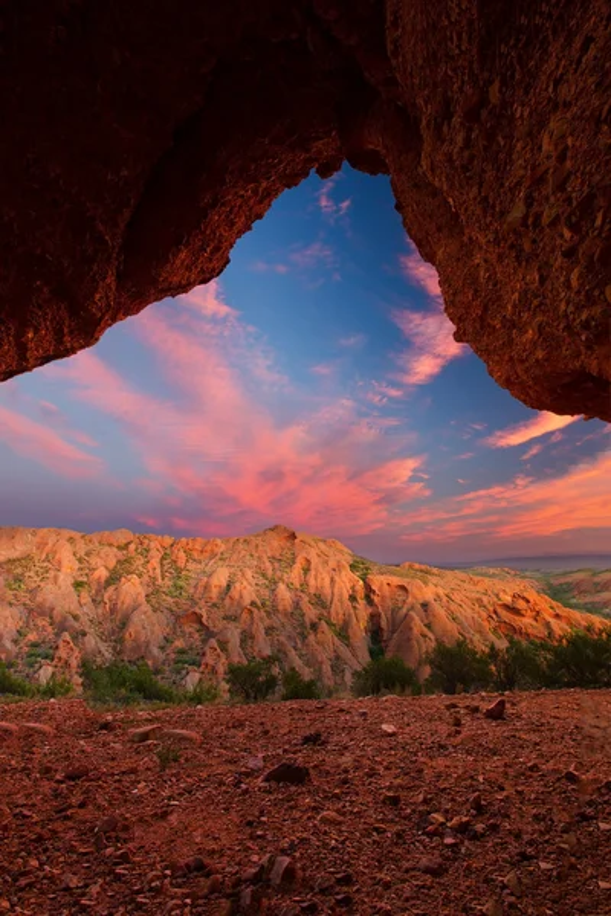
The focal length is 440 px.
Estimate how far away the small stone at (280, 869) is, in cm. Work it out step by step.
Endpoints: (280, 855), (280, 887)
Actual size ≈ 20.7 cm
Size in the image = 887 - 855 = 32 px
Depth = focal length * actual size / size in the image = 440 * 20.7 / 32 = 284.6 cm
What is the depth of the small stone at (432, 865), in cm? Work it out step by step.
Endpoints: (418, 867), (445, 867)
Actual size ≈ 17.7 cm
Size in the image = 445 - 418 = 27 px
Depth = focal length * actual size / size in the image = 440 * 17.7 / 27 = 288.4 cm
